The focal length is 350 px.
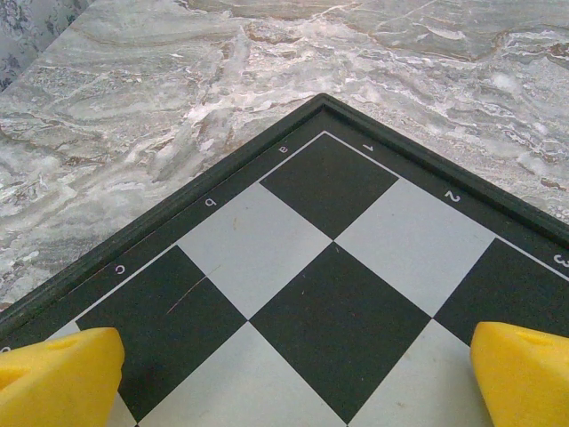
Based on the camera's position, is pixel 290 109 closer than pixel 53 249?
No

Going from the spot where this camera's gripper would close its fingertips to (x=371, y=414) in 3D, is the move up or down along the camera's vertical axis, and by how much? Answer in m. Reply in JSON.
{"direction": "down", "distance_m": 0.018}

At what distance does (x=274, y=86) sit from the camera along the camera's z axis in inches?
9.73

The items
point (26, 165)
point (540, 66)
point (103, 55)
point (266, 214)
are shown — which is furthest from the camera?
point (103, 55)

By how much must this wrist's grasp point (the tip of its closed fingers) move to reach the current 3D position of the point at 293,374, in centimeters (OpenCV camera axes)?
(0.0, 1.0, 0.5)

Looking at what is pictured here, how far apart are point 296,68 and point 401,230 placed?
7.13 inches

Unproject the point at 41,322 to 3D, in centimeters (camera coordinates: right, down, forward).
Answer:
(-8.0, 3.5, 11.1)

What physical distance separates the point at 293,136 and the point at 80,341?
11.1 centimetres

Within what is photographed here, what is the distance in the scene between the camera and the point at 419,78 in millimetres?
242

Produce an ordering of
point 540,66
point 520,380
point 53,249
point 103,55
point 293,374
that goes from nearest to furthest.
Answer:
point 520,380 → point 293,374 → point 53,249 → point 540,66 → point 103,55

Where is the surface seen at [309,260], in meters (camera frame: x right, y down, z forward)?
(0.007, 0.016, 0.119)

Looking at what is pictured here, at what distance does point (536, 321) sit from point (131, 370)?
120 millimetres

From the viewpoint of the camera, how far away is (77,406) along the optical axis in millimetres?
77

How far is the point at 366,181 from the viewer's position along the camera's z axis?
0.14 m

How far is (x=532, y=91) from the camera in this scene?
0.744 feet

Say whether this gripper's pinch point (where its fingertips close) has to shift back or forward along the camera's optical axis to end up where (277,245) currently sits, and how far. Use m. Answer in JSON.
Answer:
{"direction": "forward", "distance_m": 0.030}

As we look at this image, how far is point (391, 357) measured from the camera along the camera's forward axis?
0.10 m

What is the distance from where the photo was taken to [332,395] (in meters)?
0.09

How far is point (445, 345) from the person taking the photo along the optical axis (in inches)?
3.93

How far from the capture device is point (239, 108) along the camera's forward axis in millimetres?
235

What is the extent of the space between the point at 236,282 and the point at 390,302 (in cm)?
5.0

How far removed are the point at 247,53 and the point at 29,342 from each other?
0.791ft

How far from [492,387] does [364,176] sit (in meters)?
0.08

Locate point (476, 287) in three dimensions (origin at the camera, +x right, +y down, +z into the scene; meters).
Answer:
(0.059, 0.023, 0.109)

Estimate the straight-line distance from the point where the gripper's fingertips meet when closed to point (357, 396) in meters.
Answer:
0.02

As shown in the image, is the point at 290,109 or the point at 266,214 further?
the point at 290,109

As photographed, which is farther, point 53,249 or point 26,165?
point 26,165
